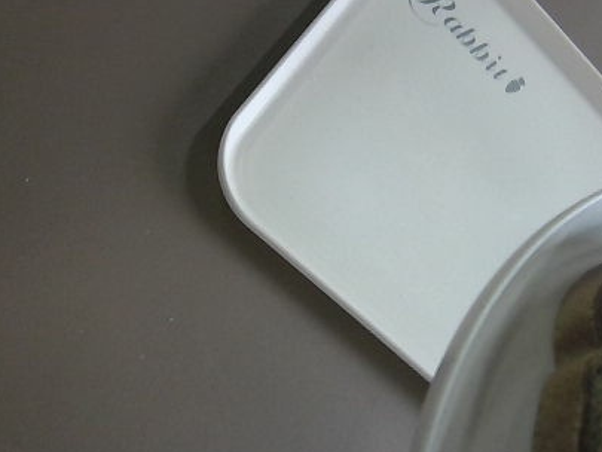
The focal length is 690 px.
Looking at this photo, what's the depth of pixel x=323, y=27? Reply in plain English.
Pixel x=323, y=27 lies at roughly 33.7cm from the camera.
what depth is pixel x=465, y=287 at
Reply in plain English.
Seen from the camera, pixel x=465, y=287 lies at a depth of 35.6cm.
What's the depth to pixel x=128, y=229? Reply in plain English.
The camera is separated from pixel x=128, y=229 by 28.8cm.
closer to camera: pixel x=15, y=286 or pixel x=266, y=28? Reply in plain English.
Comparing pixel x=15, y=286 with pixel x=266, y=28, the nearer to the camera is pixel x=15, y=286.
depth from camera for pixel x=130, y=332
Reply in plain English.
Looking through the camera, pixel x=130, y=332 is about 28.2cm away.
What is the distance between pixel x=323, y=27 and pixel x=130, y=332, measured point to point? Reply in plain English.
In the real scene, pixel x=323, y=27 and pixel x=130, y=332 are separated by 17.0cm, point to point.
